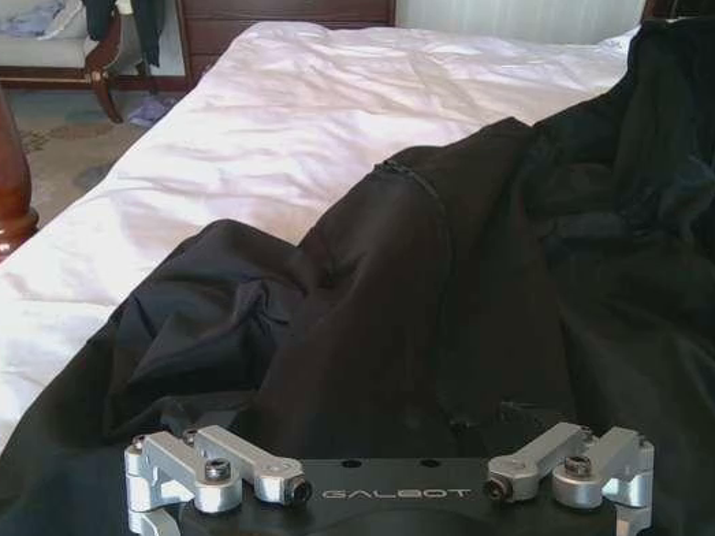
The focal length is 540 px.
What's the depth of the dark fabric @ (486,297) in this frame?
A) 33.0 centimeters
B) 52.1 centimeters
A)
Tell me the distance between the dark fabric @ (486,297) and the point at (466,231).
A) 5.3 centimeters
B) 1.2 centimeters
C) 2.5 centimeters
D) 0.6 centimeters
A)
the depth at the point at (490,339)?
A) 7.8 centimeters
B) 30.4 centimeters
C) 3.9 centimeters
D) 15.4 centimeters
B)
Tell me if the point at (367,21) is beyond 100 centimeters from the camera.
A) Yes
B) No
A)
How far away does the point at (358,204) sit from the point where this was shot?
A) 58.5 centimeters
B) 121.1 centimeters
C) 84.1 centimeters
D) 40.7 centimeters
D)
Give me the range from the camera to the point at (495,380).
A) 13.3 centimeters
B) 28.3 centimeters
B)
How far away from the viewer does the point at (248,313) sit?
A) 29.2 centimeters
B) 115.1 centimeters
C) 46.1 centimeters
D) 72.9 centimeters
A)
